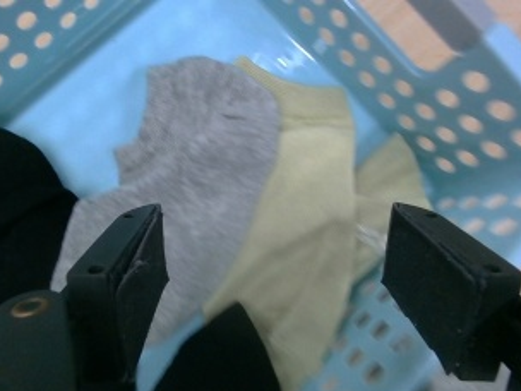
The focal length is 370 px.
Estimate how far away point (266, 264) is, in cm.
19.1
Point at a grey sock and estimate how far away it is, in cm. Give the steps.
Position in the image: (197, 160)
Edge pixels: (118, 164), (244, 233)
Apparent span = sqrt((244 - 118)^2 + (233 - 164)^2) = 144 px
Real span: about 7.4 cm
Depth = focal length * real span / apparent span = 370 * 7.4 / 144 = 19.0 cm
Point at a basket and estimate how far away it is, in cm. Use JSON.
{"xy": [26, 66], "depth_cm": 17.8}
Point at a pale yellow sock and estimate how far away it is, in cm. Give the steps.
Position in the image: (288, 278)
Edge pixels: (270, 355), (306, 86)
Apparent span = sqrt((306 - 270)^2 + (355 - 86)^2) = 271 px
Real span: about 13.8 cm
Depth = focal length * real span / apparent span = 370 * 13.8 / 271 = 18.8 cm
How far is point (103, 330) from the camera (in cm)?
6.9
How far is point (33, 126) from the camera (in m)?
0.19
